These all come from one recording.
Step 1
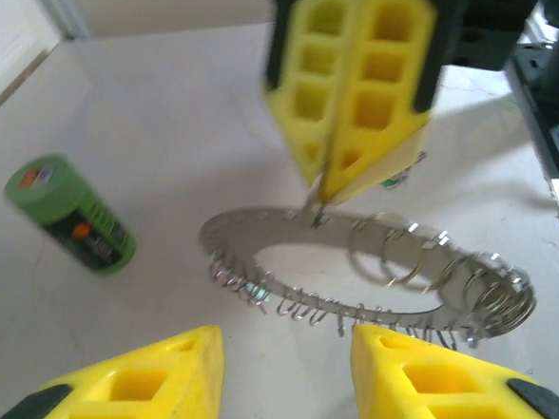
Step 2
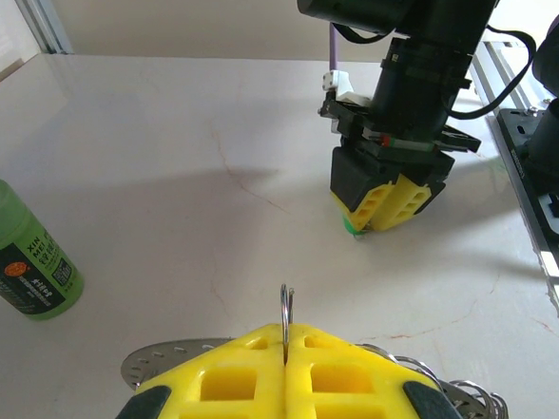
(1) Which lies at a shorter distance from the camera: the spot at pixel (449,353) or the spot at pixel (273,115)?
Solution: The spot at pixel (449,353).
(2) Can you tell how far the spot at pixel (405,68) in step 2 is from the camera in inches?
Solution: Roughly 9.8 inches.
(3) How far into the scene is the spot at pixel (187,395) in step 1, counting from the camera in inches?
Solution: Roughly 2.6 inches.
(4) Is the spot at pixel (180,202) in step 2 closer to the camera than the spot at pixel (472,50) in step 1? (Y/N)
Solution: N.
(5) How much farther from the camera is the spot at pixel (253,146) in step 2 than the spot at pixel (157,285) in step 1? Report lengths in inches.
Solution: 4.2 inches.
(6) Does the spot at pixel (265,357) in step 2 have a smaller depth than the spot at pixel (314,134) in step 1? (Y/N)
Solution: Y.
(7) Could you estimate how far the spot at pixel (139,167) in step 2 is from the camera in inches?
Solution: Roughly 16.4 inches.
